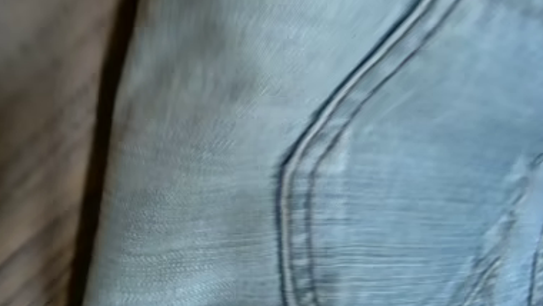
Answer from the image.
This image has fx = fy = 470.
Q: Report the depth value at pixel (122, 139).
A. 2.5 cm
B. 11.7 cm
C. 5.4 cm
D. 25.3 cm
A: B
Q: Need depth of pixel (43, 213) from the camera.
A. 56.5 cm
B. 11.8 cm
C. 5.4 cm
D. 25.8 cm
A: B
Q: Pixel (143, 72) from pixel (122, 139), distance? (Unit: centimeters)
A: 1.8 cm
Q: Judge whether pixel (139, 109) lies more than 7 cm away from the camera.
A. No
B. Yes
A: B
